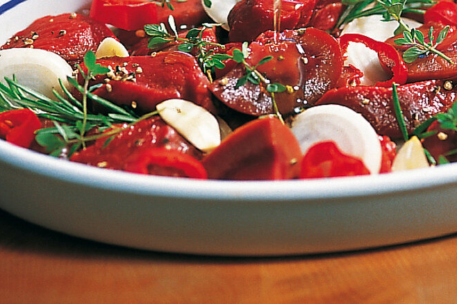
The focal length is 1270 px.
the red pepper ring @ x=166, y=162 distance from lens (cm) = 49.1
